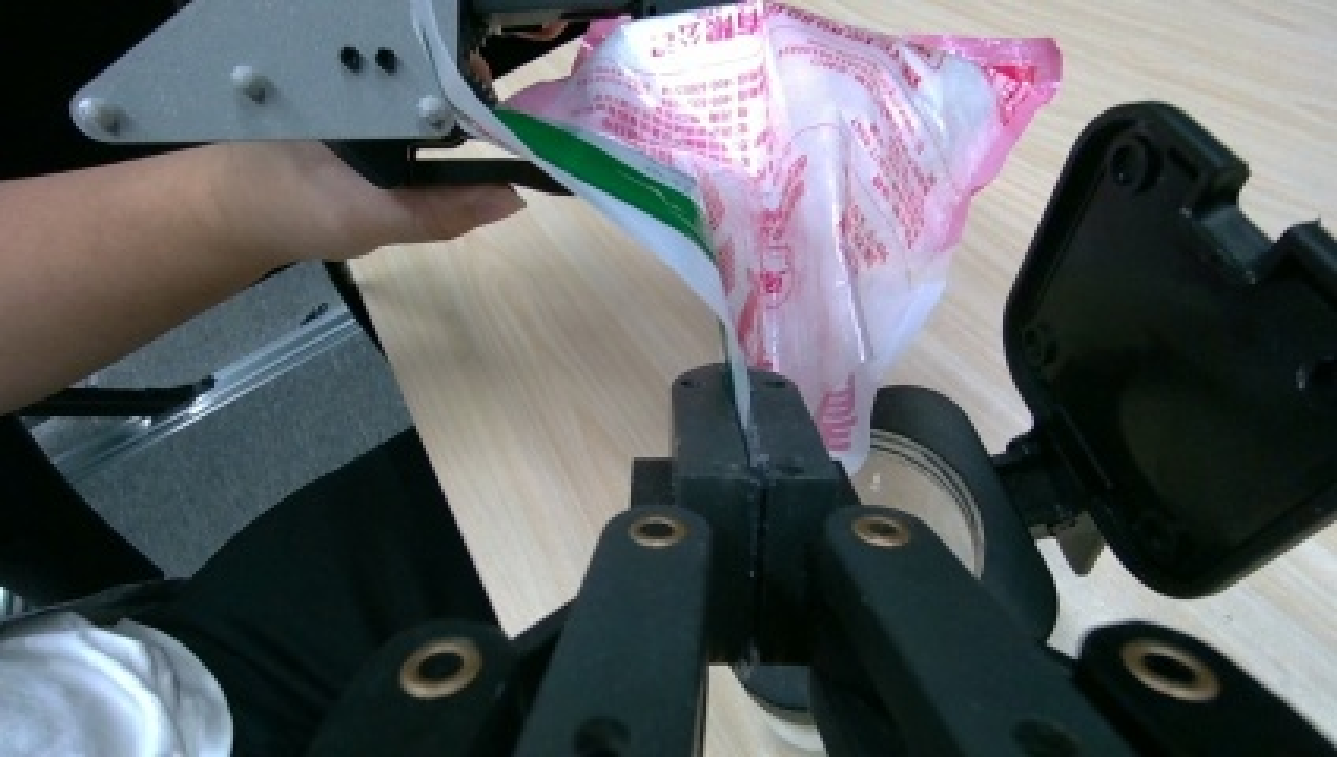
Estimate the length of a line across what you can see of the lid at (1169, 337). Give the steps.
Physical size: about 8.6 cm
Edges: (1169, 108), (1169, 591)
Apparent size = 591 - 108 = 483 px
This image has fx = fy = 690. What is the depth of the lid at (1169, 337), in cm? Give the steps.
Depth = focal length * physical size / apparent size = 690 * 8.6 / 483 = 12.3 cm
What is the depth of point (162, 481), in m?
1.196
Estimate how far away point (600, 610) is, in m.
0.061
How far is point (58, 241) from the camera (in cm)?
25.6
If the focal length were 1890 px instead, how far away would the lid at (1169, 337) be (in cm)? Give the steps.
Depth = focal length * physical size / apparent size = 1890 * 8.6 / 483 = 33.7 cm
